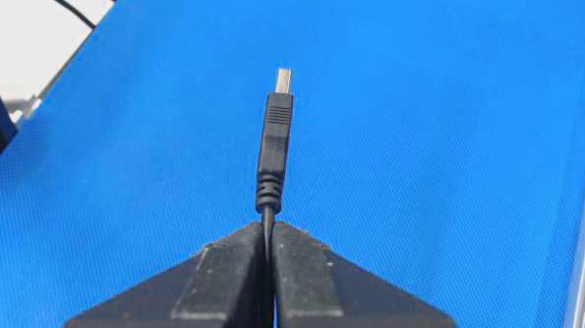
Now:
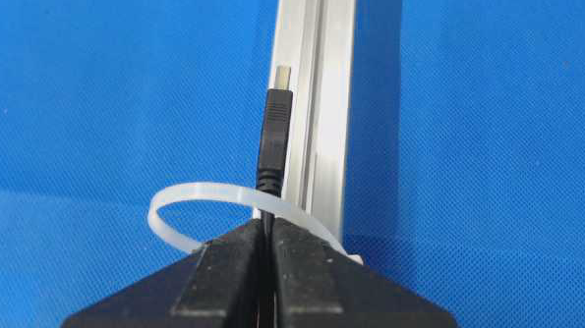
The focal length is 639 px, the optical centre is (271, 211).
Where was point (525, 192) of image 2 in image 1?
out of view
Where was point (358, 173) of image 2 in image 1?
out of view
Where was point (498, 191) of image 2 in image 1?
out of view
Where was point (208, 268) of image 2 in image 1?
on the gripper
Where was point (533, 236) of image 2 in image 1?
out of view
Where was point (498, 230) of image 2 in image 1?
out of view
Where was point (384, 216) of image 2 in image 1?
out of view
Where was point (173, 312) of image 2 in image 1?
on the gripper
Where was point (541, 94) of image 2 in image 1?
out of view
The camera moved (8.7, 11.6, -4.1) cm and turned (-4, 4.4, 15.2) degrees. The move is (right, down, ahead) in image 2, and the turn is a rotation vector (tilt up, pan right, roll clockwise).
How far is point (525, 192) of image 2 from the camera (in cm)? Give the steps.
In image 1: out of view, so can't triangulate
Depth ≈ 23.6 cm
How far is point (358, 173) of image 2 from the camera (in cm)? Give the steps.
In image 1: out of view, so can't triangulate
Depth ≈ 24.0 cm
